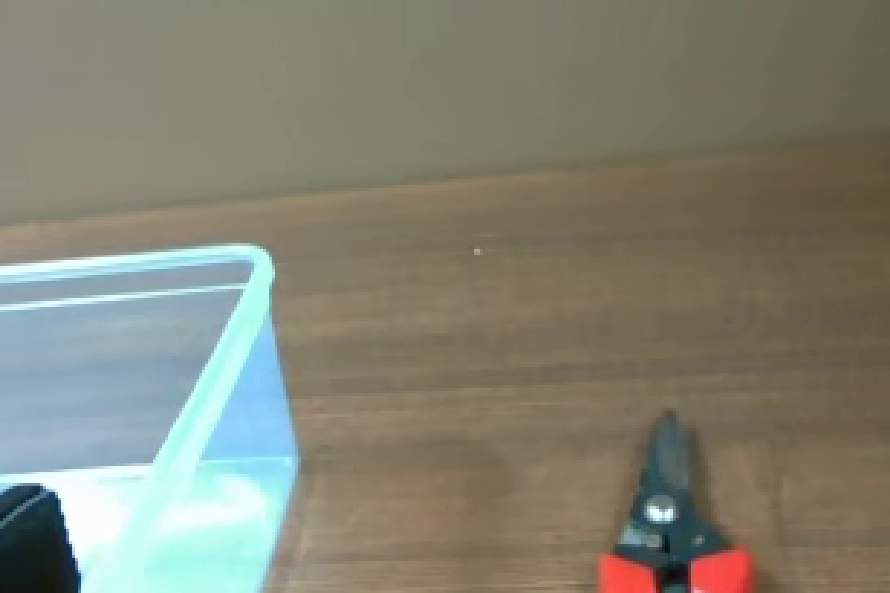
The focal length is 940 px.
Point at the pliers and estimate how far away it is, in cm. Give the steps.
Location: (674, 571)
Edges: (602, 583), (750, 559)
Span in the image = √((750 − 602)² + (583 − 559)²) = 150 px
Real span ≈ 4.8 cm
Distance = focal length × real span ÷ span in the image = 940 × 4.8 ÷ 150 = 30.1 cm
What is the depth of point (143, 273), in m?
0.350
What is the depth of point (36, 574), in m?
0.088
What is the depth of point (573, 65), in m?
0.609
